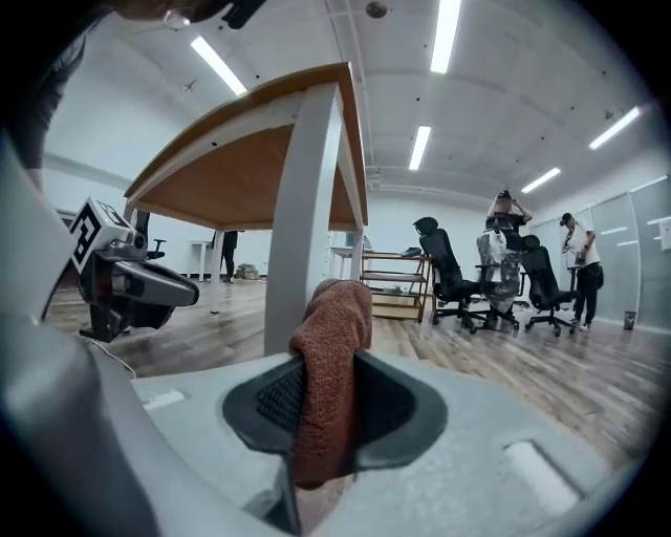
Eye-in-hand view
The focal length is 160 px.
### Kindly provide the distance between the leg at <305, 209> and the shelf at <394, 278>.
Roughly 1.45 meters in a straight line.

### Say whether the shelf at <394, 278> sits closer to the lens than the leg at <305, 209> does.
no

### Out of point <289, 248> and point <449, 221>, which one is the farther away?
It's point <449, 221>.

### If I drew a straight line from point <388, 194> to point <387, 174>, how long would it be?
~0.56 meters

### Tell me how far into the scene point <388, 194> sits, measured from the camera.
Close to 4.12 meters.

